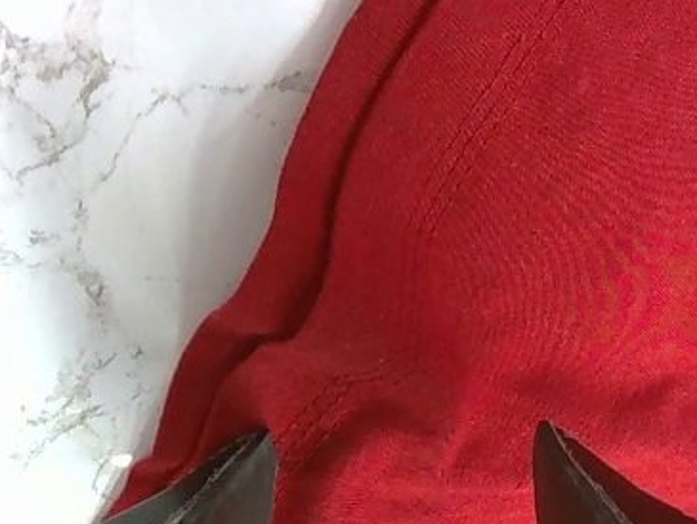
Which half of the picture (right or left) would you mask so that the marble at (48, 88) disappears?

Left.

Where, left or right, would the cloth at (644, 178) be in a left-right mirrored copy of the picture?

Left.

